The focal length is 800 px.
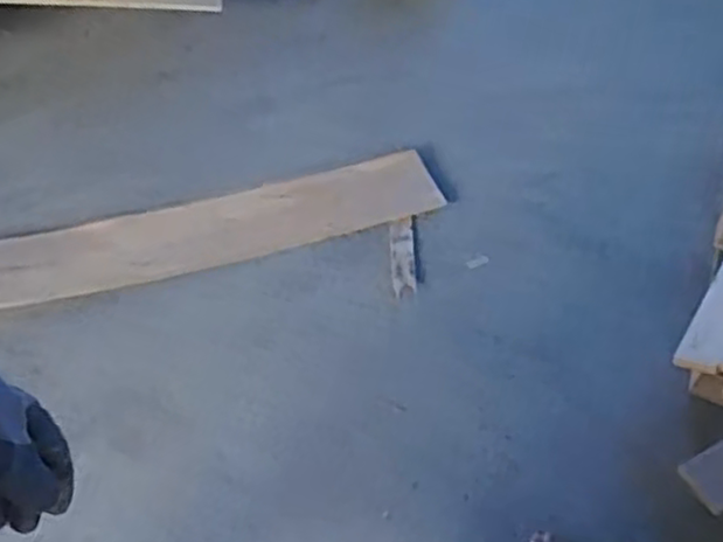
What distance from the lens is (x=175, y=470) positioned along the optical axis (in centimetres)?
137.9

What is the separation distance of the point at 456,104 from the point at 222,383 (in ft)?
3.155

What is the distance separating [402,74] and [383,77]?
0.053 metres

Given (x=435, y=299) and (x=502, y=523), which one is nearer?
(x=502, y=523)

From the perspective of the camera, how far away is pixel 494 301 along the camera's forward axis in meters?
1.660

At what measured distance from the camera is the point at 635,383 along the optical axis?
1558mm

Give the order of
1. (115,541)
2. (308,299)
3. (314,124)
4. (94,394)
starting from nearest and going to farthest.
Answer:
(115,541)
(94,394)
(308,299)
(314,124)

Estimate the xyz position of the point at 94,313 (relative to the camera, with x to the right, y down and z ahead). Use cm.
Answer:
(-50.8, 8.1, 152.4)

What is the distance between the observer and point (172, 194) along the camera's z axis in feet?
5.929

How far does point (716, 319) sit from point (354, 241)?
0.715m

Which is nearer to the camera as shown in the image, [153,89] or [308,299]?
[308,299]

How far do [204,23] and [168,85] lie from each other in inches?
8.80

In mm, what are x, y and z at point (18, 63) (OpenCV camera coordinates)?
(-835, -504, 1952)

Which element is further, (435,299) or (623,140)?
(623,140)

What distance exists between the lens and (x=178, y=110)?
6.422 ft

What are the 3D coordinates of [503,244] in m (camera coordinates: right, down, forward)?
(0.312, -0.058, 1.758)

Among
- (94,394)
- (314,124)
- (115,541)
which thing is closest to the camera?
(115,541)

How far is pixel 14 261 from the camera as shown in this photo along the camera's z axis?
5.144 feet

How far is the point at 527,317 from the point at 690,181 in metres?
0.632

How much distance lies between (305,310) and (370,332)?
13.6cm

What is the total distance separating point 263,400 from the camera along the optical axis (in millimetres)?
1457

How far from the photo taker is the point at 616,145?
2.019m

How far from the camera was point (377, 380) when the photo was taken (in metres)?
1.511
